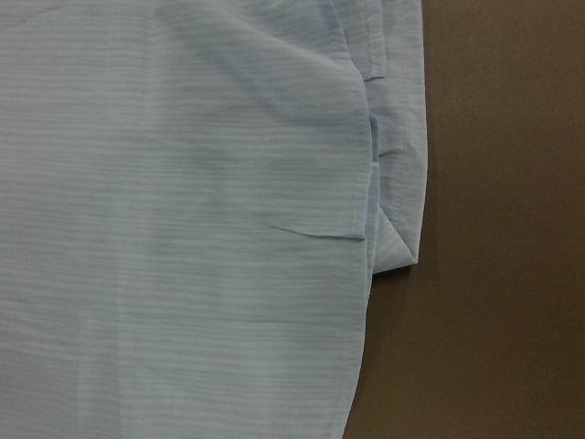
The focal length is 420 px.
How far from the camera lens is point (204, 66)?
0.28 meters

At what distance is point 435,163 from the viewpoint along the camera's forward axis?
0.25 meters

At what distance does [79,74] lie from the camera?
11.36 inches

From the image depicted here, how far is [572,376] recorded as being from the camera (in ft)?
0.77

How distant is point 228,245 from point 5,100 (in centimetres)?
19.1

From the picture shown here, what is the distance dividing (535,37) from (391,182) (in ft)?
0.40

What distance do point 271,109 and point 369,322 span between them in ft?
0.48

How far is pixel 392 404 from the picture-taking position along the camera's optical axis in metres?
0.25

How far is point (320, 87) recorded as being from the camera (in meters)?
0.26

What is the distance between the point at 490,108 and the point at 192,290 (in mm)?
212

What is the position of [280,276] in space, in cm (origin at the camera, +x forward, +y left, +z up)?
(26.0, 0.8, -3.6)

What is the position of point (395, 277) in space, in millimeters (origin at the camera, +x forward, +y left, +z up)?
(253, -61, -36)

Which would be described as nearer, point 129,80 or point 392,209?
point 392,209

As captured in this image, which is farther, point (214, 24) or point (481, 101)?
point (214, 24)

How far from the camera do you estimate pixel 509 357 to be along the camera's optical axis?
240 mm

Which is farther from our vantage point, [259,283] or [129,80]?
[129,80]

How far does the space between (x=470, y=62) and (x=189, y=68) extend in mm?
176

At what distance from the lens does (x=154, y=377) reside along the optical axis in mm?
265

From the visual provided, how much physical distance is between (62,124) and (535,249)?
31.0 centimetres

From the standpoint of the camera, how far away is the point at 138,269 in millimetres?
272

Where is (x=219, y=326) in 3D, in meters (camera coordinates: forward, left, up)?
(0.264, 0.046, -0.067)
